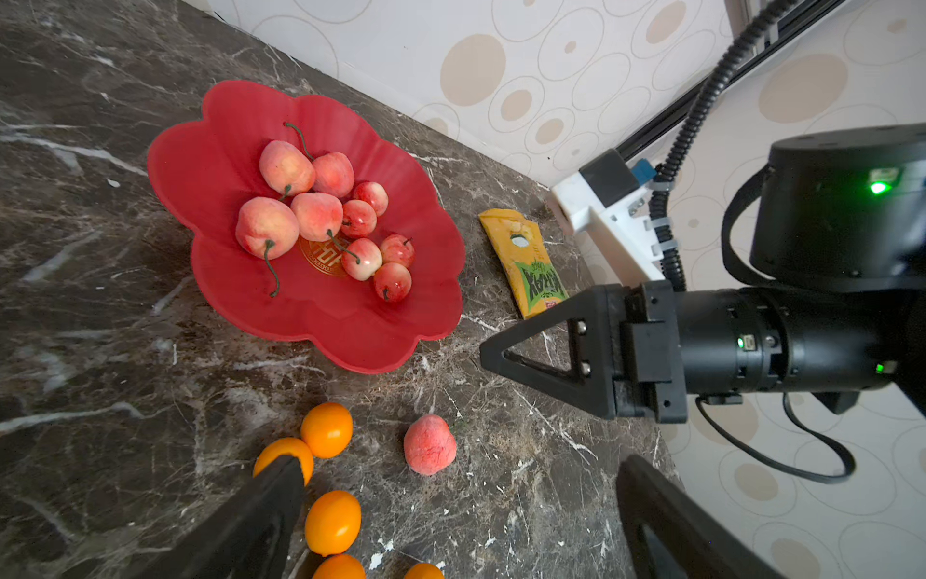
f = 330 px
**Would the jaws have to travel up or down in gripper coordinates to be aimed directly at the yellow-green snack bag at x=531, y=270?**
To aim directly at the yellow-green snack bag at x=531, y=270, the end effector must shift, in its own frame, down.

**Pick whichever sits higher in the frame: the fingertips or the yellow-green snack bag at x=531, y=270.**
The yellow-green snack bag at x=531, y=270 is higher in the frame.

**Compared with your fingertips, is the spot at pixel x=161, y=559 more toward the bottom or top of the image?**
The spot at pixel x=161, y=559 is closer to the bottom edge than the fingertips.

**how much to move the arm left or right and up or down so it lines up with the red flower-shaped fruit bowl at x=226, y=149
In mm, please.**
Just 175 mm to the left and 65 mm up.

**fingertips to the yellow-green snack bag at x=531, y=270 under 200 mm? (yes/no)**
No

